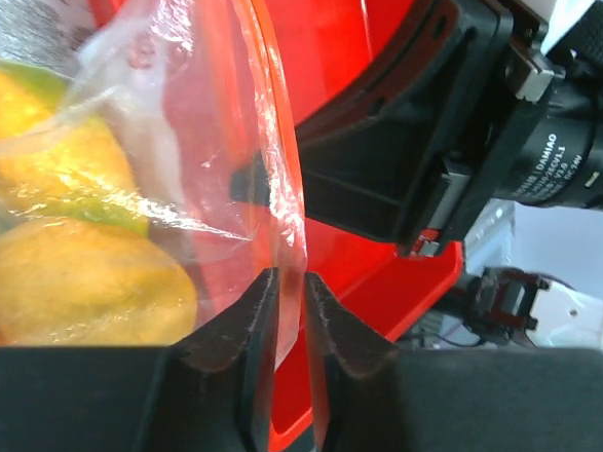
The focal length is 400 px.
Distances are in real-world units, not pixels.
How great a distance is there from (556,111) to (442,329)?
0.502 m

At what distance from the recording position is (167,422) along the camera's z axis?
0.115 feet

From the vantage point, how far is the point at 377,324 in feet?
1.235

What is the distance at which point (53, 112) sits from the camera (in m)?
0.160

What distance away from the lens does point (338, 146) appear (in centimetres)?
16.5

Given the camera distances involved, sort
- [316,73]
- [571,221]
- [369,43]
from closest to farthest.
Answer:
[316,73] < [369,43] < [571,221]

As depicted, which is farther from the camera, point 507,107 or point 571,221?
point 571,221

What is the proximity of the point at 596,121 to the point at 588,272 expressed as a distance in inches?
26.30

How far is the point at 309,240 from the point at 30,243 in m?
0.258

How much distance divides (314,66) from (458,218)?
0.244 metres

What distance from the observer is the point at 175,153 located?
0.615 feet

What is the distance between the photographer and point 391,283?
431mm

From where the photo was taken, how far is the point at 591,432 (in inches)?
1.14

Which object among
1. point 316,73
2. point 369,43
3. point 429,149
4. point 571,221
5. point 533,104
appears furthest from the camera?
point 571,221

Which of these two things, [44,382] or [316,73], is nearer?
[44,382]

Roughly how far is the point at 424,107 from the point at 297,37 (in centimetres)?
22.9

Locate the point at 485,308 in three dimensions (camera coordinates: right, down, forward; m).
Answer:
(0.211, 0.095, 0.463)

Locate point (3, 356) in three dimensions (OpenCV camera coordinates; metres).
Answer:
(-0.024, 0.011, 0.032)

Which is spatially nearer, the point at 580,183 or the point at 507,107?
the point at 507,107

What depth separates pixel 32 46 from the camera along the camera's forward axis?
8.51 inches

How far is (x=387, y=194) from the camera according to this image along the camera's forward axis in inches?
6.76

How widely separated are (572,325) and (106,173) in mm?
442

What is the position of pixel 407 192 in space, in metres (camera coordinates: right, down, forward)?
(0.043, -0.014, 0.166)
